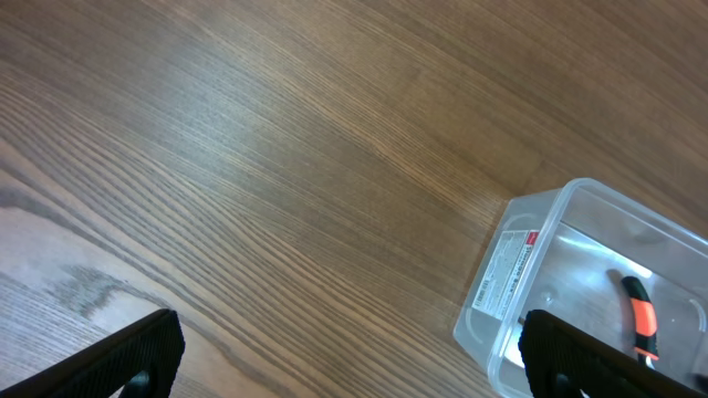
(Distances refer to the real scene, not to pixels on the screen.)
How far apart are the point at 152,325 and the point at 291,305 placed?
268 millimetres

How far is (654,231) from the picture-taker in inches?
12.03

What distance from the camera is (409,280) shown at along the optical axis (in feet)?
1.17

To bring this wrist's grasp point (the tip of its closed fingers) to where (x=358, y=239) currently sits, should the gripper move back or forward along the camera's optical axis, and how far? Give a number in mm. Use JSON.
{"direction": "forward", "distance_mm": 257}

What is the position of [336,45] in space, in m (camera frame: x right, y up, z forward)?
(-0.018, 0.155, 0.360)

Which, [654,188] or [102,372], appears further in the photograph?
[654,188]

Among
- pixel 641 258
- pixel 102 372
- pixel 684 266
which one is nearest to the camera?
pixel 102 372

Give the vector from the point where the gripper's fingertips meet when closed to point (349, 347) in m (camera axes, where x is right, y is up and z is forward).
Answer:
(-0.005, -0.109, 0.251)

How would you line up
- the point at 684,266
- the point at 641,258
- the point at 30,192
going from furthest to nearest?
the point at 641,258, the point at 684,266, the point at 30,192

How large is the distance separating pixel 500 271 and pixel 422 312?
89mm

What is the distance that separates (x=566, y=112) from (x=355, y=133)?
0.782ft

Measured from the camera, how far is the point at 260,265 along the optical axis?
0.34m

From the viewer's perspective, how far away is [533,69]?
1.282 feet

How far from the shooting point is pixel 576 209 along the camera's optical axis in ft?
1.08

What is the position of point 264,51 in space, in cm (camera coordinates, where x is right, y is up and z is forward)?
(-8.8, 14.5, 34.9)

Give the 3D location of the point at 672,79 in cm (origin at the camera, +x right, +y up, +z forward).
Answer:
(37.2, 14.2, 41.6)

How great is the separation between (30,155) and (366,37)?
1.077ft

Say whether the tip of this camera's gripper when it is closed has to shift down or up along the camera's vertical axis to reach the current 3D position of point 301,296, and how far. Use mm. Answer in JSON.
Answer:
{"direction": "down", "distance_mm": 58}

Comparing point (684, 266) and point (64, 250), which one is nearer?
point (64, 250)

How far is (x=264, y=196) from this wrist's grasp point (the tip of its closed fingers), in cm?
26.3

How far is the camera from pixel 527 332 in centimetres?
9.4

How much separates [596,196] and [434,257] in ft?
0.49

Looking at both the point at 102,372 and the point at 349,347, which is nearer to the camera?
the point at 102,372

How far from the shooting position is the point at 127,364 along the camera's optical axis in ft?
0.24

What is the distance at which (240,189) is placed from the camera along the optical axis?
33.8 centimetres

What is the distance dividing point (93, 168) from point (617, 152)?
0.54 m

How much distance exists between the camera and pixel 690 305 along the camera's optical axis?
403mm
